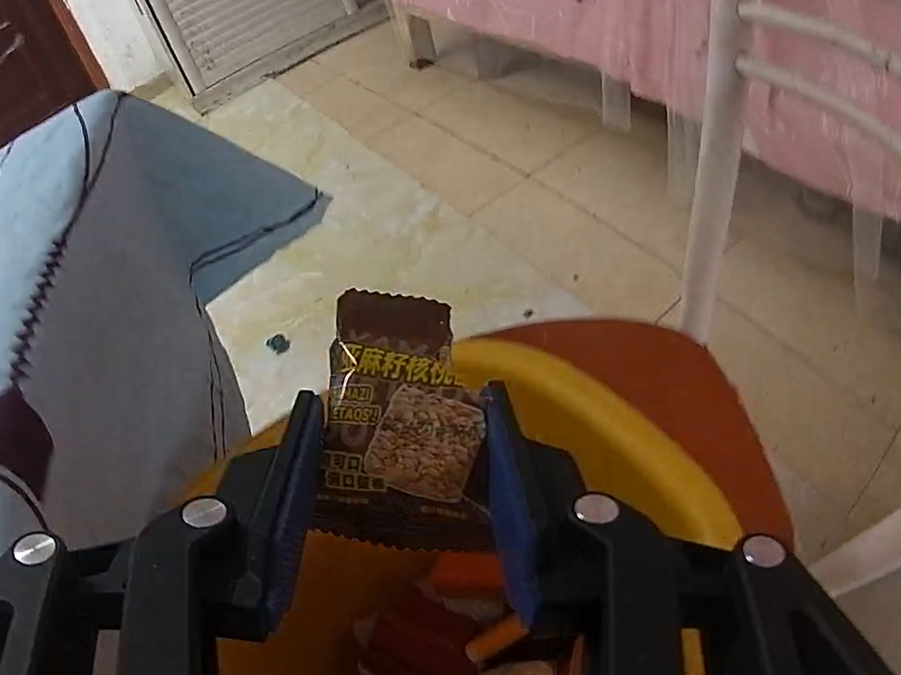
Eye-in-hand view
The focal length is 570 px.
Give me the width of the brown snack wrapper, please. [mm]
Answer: It measures about 32 millimeters.
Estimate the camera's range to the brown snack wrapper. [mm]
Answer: Somewhere near 111 millimeters.
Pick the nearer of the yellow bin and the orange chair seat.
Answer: The yellow bin is closest.
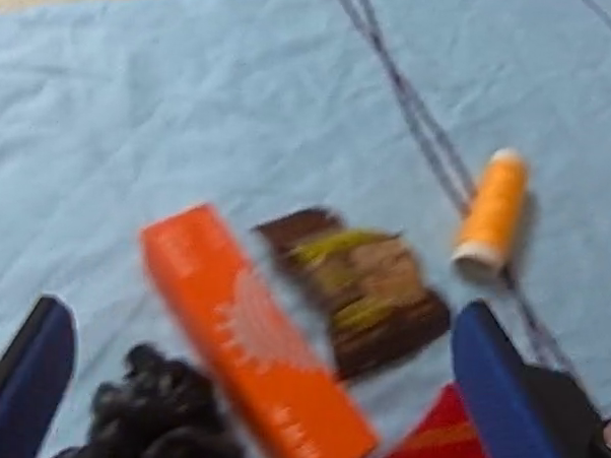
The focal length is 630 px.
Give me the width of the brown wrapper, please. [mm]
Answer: It measures about 37 millimeters.
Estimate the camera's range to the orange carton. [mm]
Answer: Somewhere near 167 millimeters.
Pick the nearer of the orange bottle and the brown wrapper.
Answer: The brown wrapper is closest.
